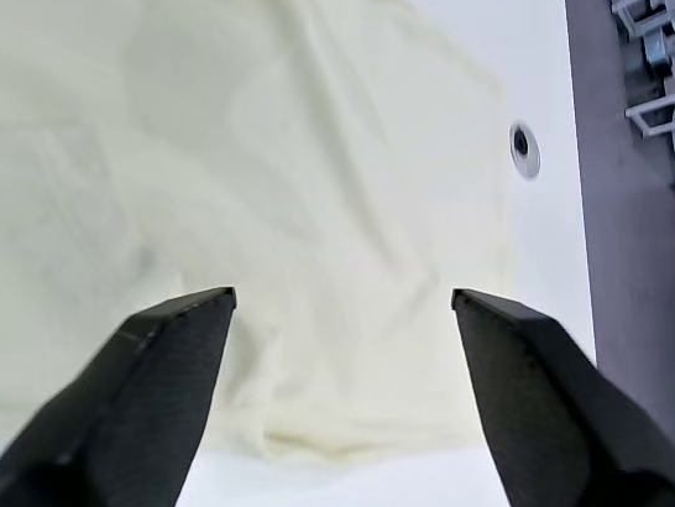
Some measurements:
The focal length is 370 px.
The z-distance from the camera to the point at column 153, row 129 is 156 millimetres.
Out of the point at column 145, row 404 and the point at column 234, row 390, the one further from the camera is the point at column 234, row 390.
In this image, the point at column 396, row 194 is behind the point at column 57, row 198 by roughly 121 millimetres.
Measured from the camera, the farther of the point at column 334, row 17 and the point at column 136, row 470 is the point at column 334, row 17.
The real-world distance between the point at column 136, row 470 and the point at column 153, row 129 is approximately 134 millimetres.
